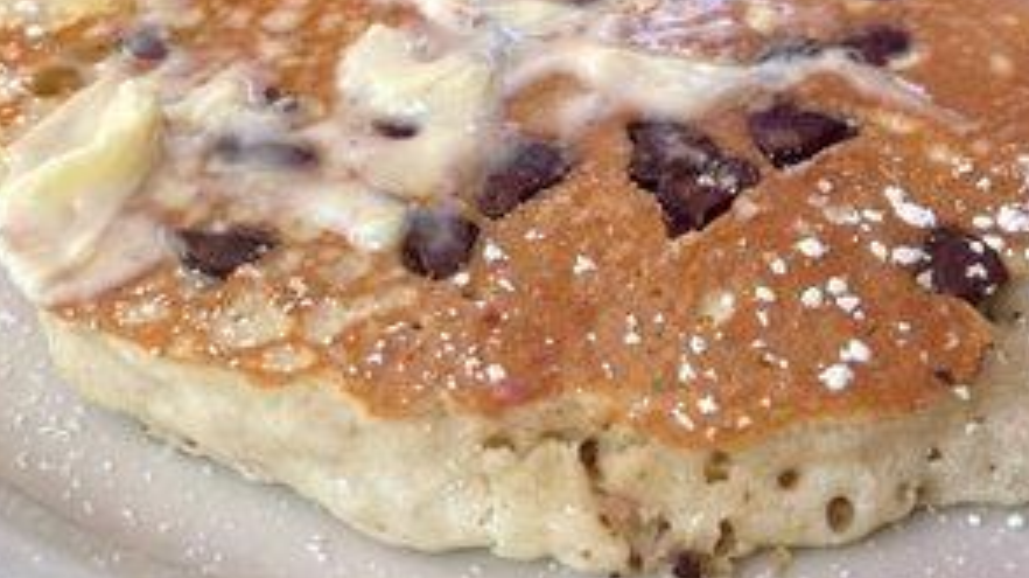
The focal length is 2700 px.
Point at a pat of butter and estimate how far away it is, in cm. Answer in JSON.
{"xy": [82, 194], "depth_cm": 36.0}
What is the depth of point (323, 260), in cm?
35.5
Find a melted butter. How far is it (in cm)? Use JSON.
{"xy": [344, 155], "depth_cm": 36.8}
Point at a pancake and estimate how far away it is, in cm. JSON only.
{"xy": [684, 113], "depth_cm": 37.3}
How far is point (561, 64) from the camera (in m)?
0.381
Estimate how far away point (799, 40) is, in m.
0.388
